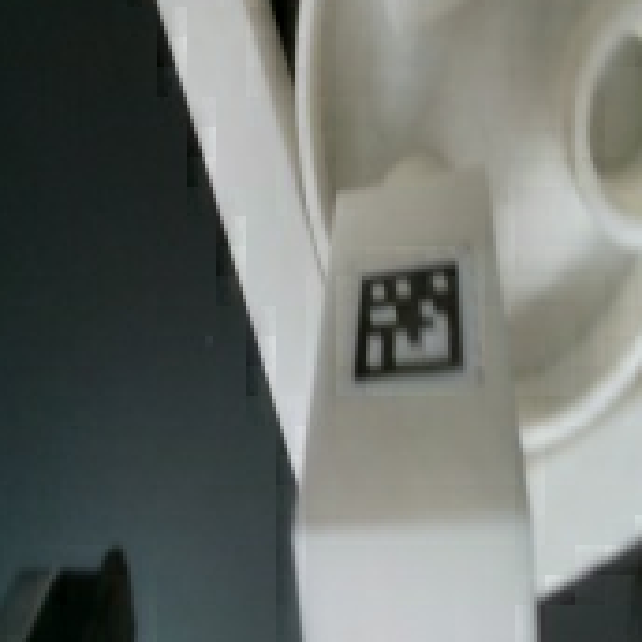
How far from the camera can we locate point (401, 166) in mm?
167

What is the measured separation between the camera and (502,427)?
9.3 cm

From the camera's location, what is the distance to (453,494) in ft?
0.29

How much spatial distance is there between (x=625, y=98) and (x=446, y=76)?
48 mm

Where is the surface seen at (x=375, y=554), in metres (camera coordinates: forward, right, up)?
(0.089, 0.008, -0.020)

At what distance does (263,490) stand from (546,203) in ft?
0.34

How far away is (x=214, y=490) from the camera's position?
0.20m

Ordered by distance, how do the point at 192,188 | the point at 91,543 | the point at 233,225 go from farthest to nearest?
1. the point at 91,543
2. the point at 192,188
3. the point at 233,225

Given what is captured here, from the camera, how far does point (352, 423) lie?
0.333 ft

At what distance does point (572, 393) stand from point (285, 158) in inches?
3.28

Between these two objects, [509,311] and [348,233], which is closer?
[348,233]

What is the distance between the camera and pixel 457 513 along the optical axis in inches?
3.39

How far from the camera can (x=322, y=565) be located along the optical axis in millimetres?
90

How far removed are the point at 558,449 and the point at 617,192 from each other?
42mm

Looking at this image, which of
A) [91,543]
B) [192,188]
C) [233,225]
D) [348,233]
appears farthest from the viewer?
[91,543]

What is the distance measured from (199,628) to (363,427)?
13.3 centimetres

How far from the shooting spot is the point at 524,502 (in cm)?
8.5

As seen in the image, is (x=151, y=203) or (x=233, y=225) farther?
(x=151, y=203)

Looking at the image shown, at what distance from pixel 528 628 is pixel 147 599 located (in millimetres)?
160

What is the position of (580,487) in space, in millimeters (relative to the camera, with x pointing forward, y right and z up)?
(153, 68, -25)

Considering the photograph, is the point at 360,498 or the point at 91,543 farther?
the point at 91,543

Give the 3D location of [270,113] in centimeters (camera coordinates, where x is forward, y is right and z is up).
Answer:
(15.1, -1.3, 3.0)

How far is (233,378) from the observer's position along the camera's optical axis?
0.20 meters
